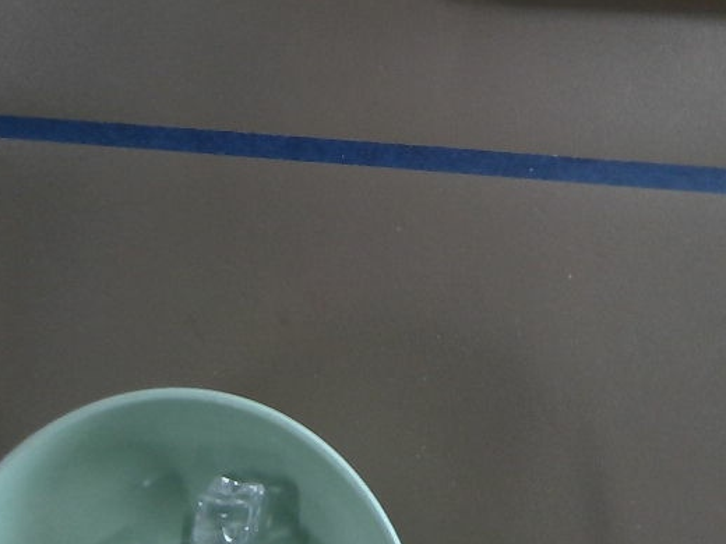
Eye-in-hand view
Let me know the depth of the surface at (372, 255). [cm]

Approximately 23.7 centimetres.

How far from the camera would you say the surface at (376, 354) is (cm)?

Approximately 22.9 centimetres.

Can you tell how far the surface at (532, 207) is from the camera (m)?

Approximately 0.237 metres.

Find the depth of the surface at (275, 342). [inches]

Approximately 9.2 inches.

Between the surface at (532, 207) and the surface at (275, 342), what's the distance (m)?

Approximately 0.106 metres.

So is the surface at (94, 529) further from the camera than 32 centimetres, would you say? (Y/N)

N.

